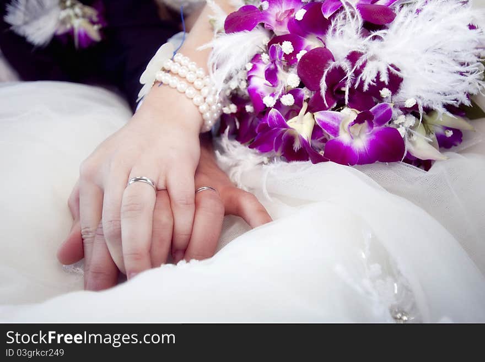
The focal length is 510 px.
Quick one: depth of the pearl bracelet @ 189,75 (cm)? Estimated at 39.4 centimetres.
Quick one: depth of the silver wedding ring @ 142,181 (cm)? Estimated at 33.1 centimetres.
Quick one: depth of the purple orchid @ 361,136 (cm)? Estimated at 32.5 centimetres.
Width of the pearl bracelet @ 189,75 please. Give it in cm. Just about 6.9 centimetres.
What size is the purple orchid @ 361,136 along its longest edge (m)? close to 0.058 metres
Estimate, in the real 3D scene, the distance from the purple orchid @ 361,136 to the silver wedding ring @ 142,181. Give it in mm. roughly 145 millimetres
